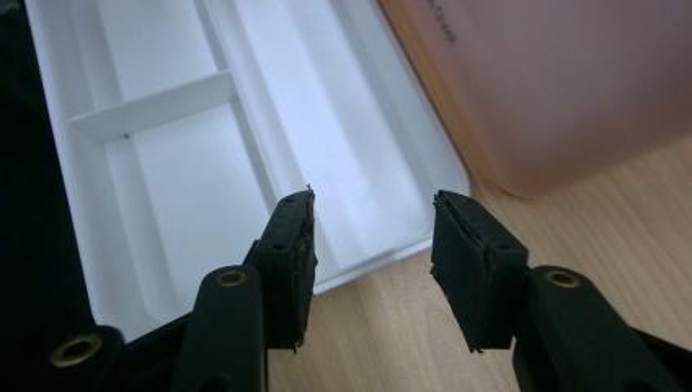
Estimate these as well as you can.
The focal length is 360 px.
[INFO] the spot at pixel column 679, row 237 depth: 0.180 m
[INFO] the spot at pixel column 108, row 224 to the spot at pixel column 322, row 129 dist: 0.109 m
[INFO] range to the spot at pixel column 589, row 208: 0.182 m
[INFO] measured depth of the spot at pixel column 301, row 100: 0.190 m
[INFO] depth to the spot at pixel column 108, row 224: 0.158 m
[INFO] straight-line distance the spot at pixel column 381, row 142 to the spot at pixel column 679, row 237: 0.159 m
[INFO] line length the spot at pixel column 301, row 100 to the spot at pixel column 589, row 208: 0.161 m
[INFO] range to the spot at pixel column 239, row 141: 0.182 m
